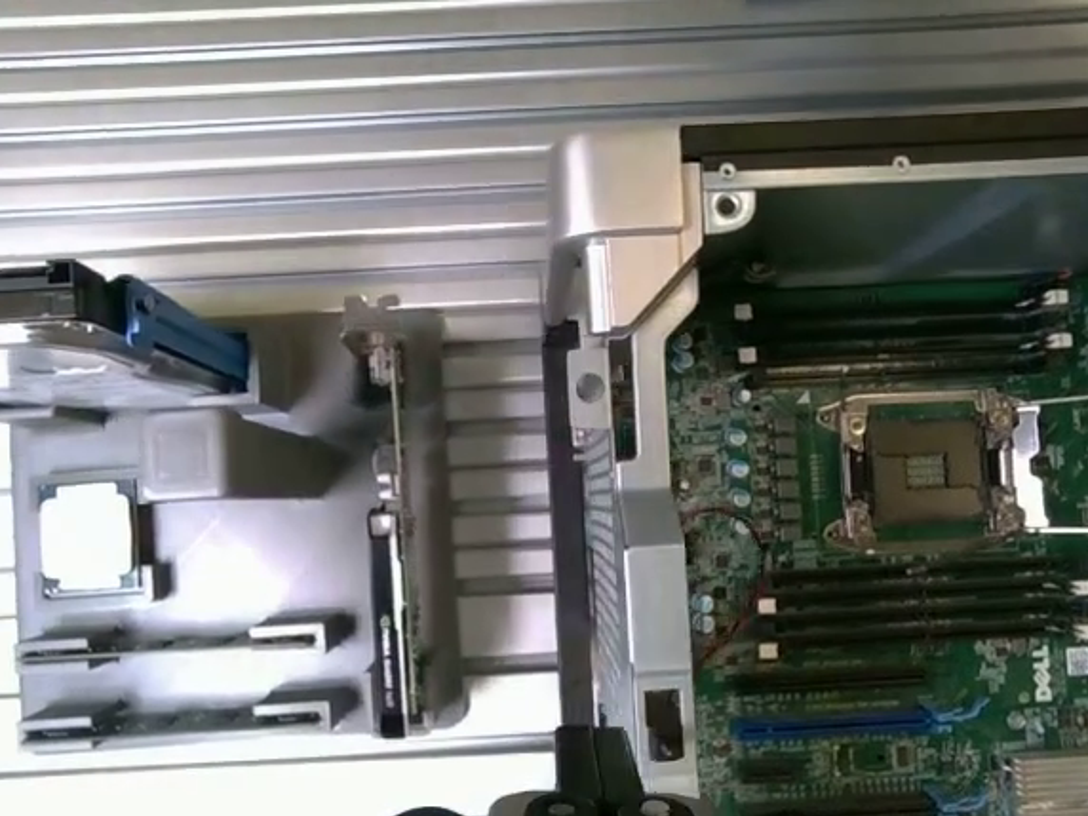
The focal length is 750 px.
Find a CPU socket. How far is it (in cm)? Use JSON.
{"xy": [927, 470], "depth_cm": 35.9}
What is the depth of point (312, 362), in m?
0.38
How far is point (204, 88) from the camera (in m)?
0.39
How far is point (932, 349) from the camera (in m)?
0.36
